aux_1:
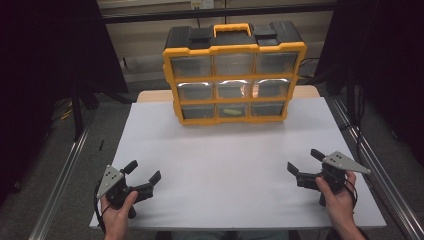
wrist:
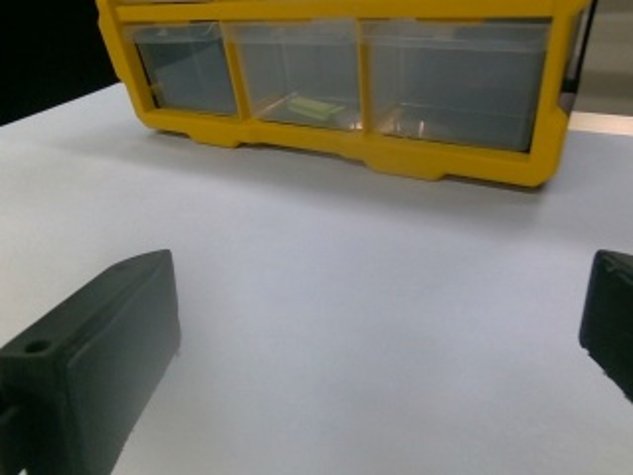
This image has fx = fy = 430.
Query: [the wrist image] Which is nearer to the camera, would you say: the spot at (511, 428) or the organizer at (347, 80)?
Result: The spot at (511, 428)
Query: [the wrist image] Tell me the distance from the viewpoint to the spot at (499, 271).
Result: Approx. 0.220m
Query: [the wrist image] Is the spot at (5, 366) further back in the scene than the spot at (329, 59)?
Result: No
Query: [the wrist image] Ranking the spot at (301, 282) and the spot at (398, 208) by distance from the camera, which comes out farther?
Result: The spot at (398, 208)
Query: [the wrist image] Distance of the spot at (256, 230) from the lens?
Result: Approx. 0.281m
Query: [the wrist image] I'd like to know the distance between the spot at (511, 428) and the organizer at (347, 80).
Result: Approx. 0.251m
